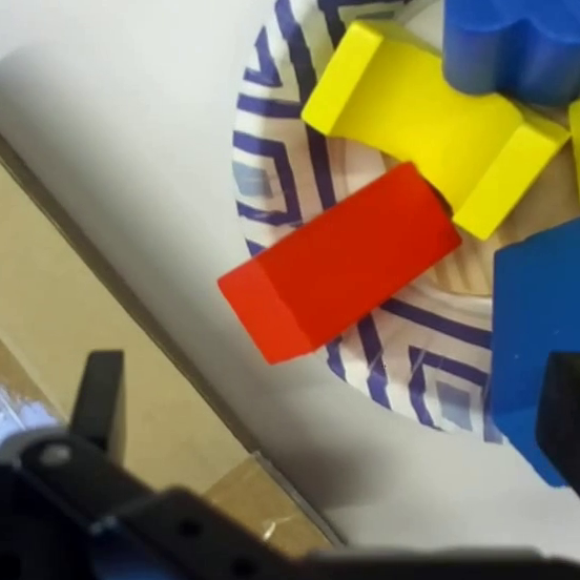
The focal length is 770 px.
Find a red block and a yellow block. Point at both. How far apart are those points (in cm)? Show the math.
Red block: at (311, 286), depth ≈ 20.0 cm
Yellow block: at (479, 144), depth ≈ 19.3 cm
Gap across the image ≈ 5.4 cm
Depth gap = 20.0 - 19.3 = 0.7 cm
Straight-line distance = √(gap across the image² + depth gap²) = √(5.4² + 0.7²) = 5.4 cm
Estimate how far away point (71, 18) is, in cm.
29.2
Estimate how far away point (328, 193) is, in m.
0.23
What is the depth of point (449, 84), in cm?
19.7
